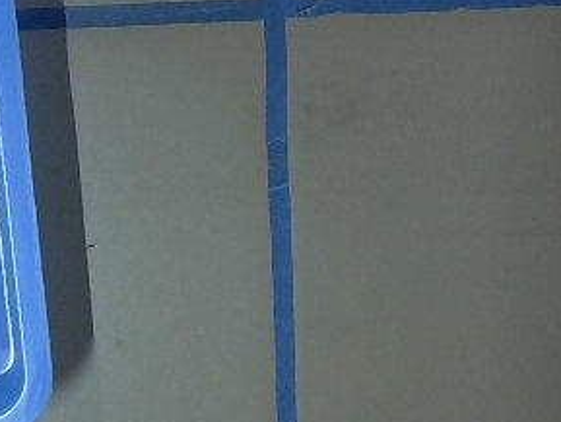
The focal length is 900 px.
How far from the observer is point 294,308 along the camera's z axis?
448 mm

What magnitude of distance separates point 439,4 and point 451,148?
67 mm

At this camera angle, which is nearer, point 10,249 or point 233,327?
point 10,249

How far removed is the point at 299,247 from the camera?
44.2 centimetres

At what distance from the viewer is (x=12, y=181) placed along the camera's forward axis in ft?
1.32

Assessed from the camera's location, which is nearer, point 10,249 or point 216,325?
point 10,249

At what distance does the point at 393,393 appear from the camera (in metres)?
0.46

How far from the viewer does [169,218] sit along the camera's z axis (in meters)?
0.44

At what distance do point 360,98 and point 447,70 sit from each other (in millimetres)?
43

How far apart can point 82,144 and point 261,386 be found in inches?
5.88

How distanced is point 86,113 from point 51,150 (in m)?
0.03

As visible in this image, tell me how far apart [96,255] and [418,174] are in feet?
0.53

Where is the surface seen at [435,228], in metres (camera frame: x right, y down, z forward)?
(0.075, 0.009, 0.441)

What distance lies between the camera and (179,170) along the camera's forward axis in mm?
433

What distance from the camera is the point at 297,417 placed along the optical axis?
460 millimetres

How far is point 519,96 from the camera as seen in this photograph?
0.43 meters

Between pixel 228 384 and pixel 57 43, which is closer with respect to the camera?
pixel 57 43

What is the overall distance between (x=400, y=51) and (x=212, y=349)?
17.2cm

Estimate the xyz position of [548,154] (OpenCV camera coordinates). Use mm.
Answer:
(128, -27, 435)

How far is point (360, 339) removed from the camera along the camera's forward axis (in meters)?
0.45

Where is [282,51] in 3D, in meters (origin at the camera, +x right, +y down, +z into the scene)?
(0.001, -0.074, 0.423)
